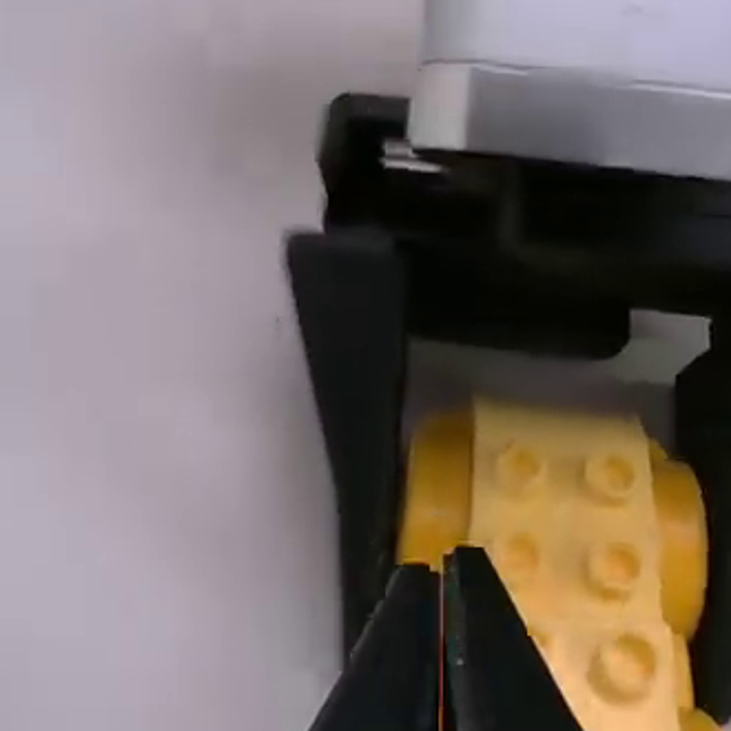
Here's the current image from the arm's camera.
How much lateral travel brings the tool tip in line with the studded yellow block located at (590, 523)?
2.5 cm to the right
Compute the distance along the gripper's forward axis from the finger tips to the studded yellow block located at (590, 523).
4.5 cm
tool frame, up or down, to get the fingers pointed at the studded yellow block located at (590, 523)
down
